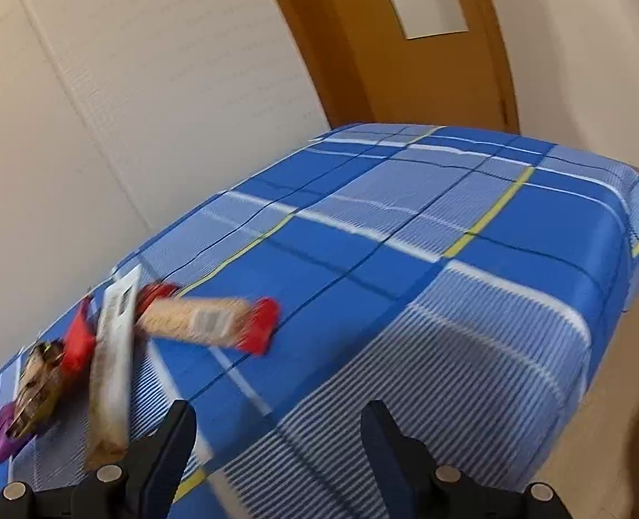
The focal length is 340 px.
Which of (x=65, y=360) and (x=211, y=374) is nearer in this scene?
(x=211, y=374)

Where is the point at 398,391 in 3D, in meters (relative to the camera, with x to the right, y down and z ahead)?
(0.036, 0.058, 0.142)

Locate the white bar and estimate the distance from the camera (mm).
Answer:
[113, 366], 191 mm

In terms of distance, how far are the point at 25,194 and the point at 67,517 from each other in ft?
1.452

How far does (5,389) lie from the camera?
0.802 ft

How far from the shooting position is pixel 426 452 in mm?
80

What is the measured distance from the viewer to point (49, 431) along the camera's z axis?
0.581ft

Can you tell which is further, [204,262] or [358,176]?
[358,176]

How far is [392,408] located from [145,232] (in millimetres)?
428

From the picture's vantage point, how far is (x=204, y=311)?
0.194 m

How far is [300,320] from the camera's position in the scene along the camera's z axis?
0.199 m

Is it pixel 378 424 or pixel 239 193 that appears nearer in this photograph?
pixel 378 424

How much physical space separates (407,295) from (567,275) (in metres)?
0.100

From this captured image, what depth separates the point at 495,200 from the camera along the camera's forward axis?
0.242 m

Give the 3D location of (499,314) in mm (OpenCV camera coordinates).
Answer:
(93, 25, 157)

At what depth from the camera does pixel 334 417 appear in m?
0.141

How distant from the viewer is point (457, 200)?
0.840 ft

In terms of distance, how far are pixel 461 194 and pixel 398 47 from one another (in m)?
0.613
